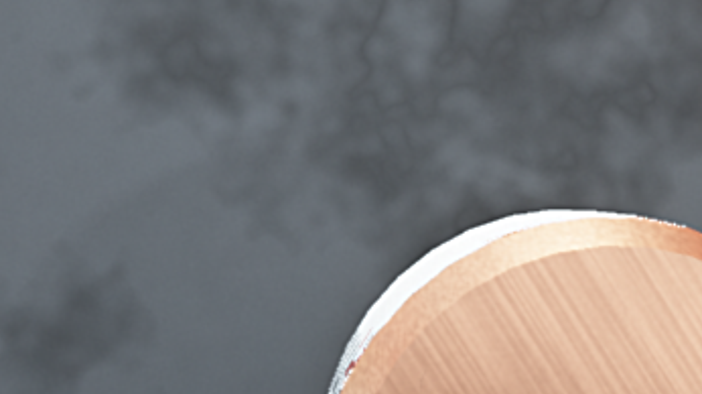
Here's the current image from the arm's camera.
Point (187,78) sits 16 cm from the camera.
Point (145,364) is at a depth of 16 cm.
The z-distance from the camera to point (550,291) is 12 cm.
